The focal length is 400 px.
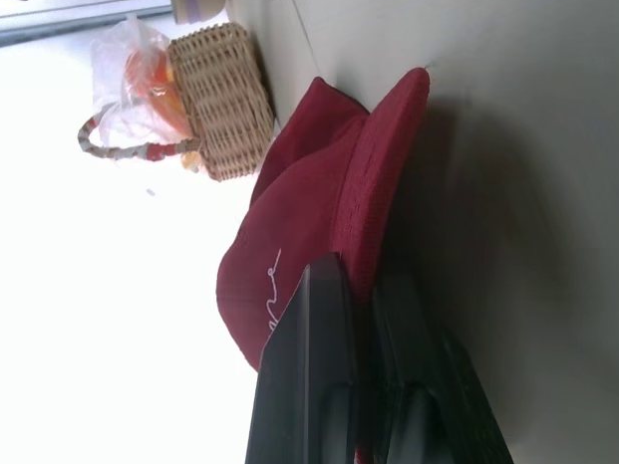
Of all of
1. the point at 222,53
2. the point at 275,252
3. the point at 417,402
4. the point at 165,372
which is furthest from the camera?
the point at 165,372

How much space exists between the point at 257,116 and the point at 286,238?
14.31 inches

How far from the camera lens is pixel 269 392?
63 mm

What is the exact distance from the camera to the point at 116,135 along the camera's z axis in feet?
1.667

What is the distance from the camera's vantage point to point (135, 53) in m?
0.492

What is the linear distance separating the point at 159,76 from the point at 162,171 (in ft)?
0.402

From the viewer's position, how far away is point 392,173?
7.4cm

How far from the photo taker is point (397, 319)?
2.61 inches

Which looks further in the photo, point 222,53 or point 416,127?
point 222,53

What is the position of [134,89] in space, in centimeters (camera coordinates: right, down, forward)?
(-22.1, -18.1, 49.3)

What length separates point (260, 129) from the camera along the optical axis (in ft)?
1.651

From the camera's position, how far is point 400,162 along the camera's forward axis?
7.5cm

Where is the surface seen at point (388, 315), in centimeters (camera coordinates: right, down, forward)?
(1.3, 1.4, 6.7)

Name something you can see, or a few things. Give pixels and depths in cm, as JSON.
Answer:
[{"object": "brim", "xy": [388, 182], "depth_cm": 7.4}]

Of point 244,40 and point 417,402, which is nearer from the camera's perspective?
point 417,402

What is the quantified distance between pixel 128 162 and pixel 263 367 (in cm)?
50.7

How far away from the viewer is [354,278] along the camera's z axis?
0.074m

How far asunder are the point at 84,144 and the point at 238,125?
0.642 feet
